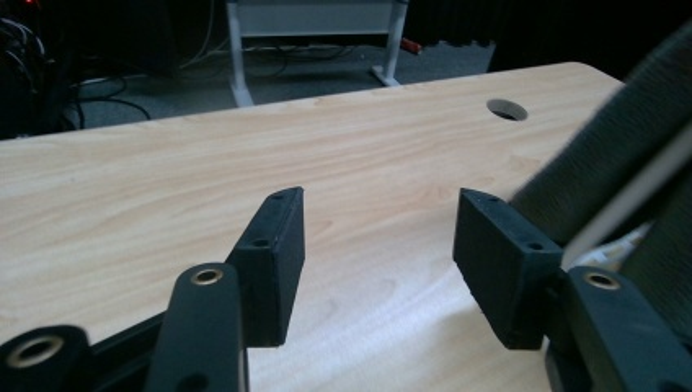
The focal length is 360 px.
Distance of the spot at (62, 164) from the lens?
(A) 46.3 cm
(B) 28.0 cm
(C) 76.6 cm
(D) 126.8 cm
(B)
The spot at (36, 146): more than 10 cm from the lens or not?
(A) No
(B) Yes
(B)
From the spot at (92, 74), how far is the spot at (62, 164)?
(A) 251.8 cm
(B) 104.2 cm
(C) 162.0 cm
(C)
Looking at this photo, what's the depth of the spot at (544, 113)?
(A) 43.1 cm
(B) 88.6 cm
(C) 21.0 cm
(A)
